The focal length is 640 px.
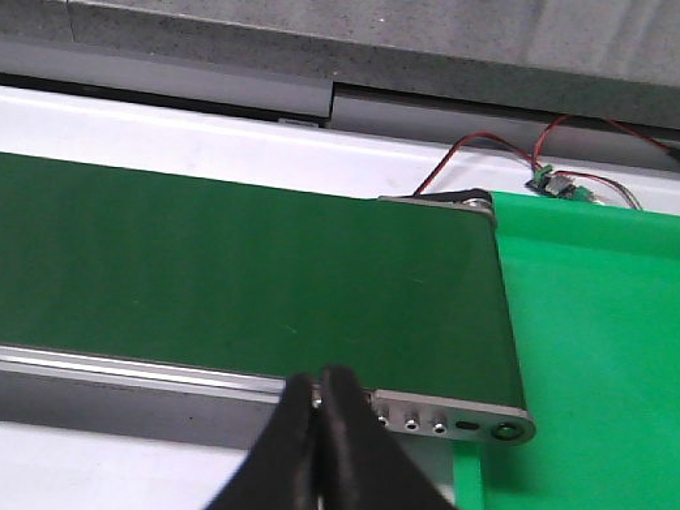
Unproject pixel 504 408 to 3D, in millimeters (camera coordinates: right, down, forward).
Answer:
(78, 73, 311)

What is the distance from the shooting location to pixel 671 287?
1.589ft

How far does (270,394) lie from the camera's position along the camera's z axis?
31.3 centimetres

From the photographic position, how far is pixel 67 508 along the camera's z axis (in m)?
0.318

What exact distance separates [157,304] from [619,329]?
0.307 metres

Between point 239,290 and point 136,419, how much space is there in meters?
0.091

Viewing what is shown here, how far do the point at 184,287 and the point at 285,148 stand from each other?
243mm

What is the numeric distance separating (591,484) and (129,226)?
11.64 inches

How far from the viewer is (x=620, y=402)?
1.317ft

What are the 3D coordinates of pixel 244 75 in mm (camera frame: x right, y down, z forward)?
(-82, -155, 551)

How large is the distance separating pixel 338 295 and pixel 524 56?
301mm

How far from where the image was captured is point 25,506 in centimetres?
31.6

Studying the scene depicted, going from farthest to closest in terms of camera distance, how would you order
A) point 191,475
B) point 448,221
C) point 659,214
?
point 659,214
point 448,221
point 191,475

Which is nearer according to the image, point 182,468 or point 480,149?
point 182,468

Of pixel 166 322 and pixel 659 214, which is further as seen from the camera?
pixel 659 214

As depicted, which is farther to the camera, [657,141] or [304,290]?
[657,141]

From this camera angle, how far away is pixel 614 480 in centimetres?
36.3

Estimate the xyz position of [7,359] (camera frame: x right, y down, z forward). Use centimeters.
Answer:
(-16.0, 5.0, 30.6)

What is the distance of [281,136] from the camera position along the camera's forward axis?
568 mm

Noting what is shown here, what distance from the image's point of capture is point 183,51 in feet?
1.740

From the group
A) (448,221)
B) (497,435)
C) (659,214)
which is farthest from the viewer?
(659,214)

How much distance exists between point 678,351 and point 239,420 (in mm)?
293

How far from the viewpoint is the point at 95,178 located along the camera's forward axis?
0.398 metres
